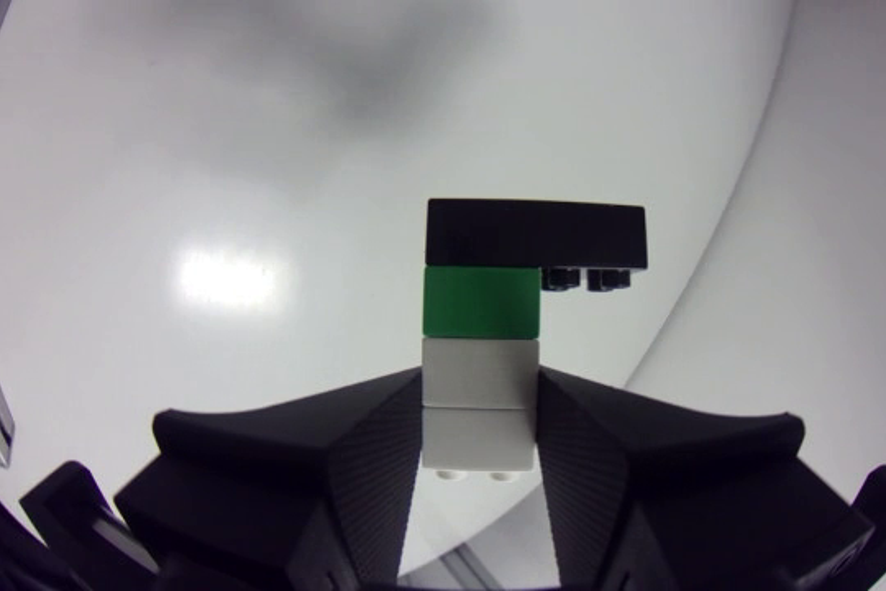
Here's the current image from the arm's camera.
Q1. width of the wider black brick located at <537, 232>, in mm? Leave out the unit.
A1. 18

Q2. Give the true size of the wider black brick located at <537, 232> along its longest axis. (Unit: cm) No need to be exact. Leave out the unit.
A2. 6

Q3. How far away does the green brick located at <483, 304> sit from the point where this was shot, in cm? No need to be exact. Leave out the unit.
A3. 10

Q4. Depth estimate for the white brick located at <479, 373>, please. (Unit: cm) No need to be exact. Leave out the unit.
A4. 10

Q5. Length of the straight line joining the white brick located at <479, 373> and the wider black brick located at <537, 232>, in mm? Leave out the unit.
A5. 42

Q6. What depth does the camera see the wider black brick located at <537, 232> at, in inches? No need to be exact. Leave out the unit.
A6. 4

